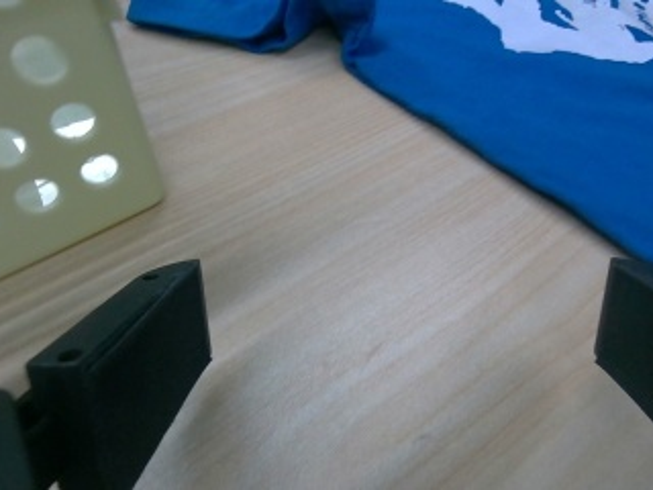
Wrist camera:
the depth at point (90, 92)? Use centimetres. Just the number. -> 10.5
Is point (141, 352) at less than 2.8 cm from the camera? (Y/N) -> N
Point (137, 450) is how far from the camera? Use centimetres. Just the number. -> 6.9
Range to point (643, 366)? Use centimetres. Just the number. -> 7.3
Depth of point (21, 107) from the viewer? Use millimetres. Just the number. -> 98
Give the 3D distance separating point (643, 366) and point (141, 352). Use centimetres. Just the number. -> 8.4
